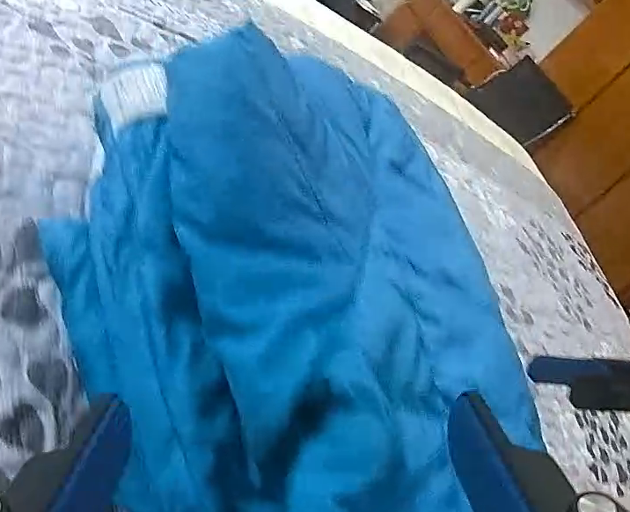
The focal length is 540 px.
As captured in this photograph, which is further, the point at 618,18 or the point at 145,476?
the point at 618,18

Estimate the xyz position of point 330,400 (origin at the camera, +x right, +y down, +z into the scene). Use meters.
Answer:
(0.005, 0.043, 0.160)

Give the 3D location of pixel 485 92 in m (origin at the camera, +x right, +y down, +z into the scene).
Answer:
(0.755, -0.721, 2.263)

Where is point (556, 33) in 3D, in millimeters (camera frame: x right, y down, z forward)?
(1486, -1361, 2921)

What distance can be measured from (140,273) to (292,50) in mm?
467

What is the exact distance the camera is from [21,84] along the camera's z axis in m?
0.281

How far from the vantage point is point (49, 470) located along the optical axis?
0.082 metres

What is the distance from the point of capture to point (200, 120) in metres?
0.173

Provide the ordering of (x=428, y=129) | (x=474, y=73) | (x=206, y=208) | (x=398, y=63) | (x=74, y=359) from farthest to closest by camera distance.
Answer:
(x=474, y=73) → (x=398, y=63) → (x=428, y=129) → (x=74, y=359) → (x=206, y=208)

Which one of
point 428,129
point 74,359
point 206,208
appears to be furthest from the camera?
point 428,129

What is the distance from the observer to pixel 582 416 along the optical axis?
1.655ft

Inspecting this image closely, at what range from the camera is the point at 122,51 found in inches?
14.70

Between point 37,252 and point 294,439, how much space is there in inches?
5.85

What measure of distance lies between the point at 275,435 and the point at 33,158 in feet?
0.647

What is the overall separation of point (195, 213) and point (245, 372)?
5.2 centimetres

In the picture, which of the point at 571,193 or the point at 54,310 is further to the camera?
the point at 571,193

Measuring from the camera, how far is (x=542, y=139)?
207.6 centimetres

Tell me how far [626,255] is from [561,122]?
60.6 centimetres

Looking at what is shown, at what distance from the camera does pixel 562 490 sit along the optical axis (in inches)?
3.26

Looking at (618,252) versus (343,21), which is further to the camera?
(618,252)

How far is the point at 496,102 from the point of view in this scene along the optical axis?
2204mm

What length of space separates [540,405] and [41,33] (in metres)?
0.504

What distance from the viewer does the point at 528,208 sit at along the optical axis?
2.700 feet
